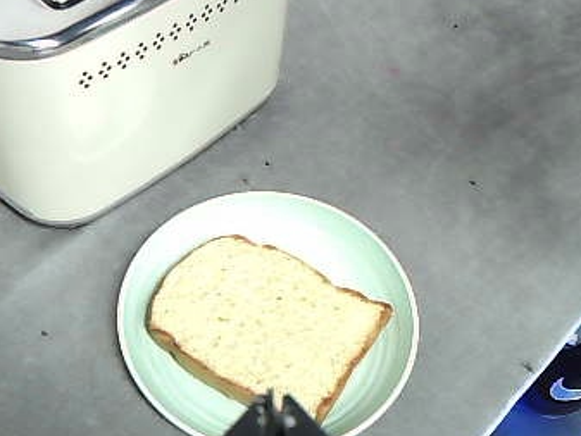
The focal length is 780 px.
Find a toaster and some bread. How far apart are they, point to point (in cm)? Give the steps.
Toaster: pixel (92, 59), depth ≈ 44.6 cm
Bread: pixel (240, 312), depth ≈ 53.4 cm
Offset across the image ≈ 17.0 cm
Depth offset = 53.4 − 44.6 = 8.8 cm
Straight-line distance = √(offset across the image² + depth offset²) = √(17.0² + 8.8²) = 19.1 cm
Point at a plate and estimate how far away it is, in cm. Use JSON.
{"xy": [309, 228], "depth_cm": 58.2}
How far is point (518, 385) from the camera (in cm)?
53.4
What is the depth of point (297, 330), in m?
0.533
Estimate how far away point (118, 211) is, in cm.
58.6
